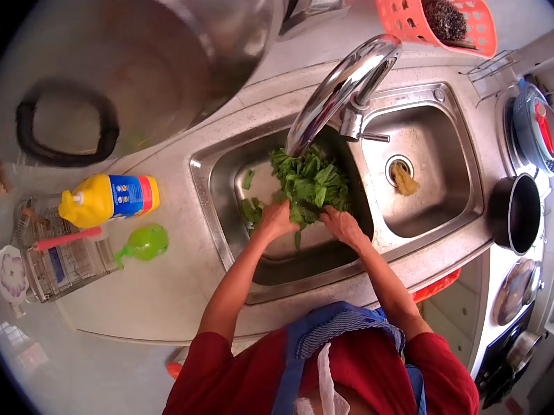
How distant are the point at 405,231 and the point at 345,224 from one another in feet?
1.052

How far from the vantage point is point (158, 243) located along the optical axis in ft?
1.529

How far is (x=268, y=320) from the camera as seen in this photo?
0.486 meters

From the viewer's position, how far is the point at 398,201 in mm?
613

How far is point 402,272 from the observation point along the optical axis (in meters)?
0.439

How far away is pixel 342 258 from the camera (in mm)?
558

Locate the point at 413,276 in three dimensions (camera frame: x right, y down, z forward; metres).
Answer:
(0.341, 0.178, 0.437)

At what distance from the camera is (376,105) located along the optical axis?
43.8 centimetres

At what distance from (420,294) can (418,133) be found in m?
0.551

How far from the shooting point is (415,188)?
57.8cm

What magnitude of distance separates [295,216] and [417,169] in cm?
46.1

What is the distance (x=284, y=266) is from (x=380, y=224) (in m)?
0.280

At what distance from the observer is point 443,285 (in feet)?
1.755

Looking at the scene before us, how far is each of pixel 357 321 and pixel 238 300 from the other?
22.9 centimetres

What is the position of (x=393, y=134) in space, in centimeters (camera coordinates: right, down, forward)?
(38.0, -24.3, 59.7)

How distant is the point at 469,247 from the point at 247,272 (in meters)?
0.588

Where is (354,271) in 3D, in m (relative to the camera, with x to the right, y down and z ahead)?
(0.183, 0.153, 0.465)

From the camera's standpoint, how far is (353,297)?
45.1 centimetres

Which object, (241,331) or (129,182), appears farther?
(241,331)
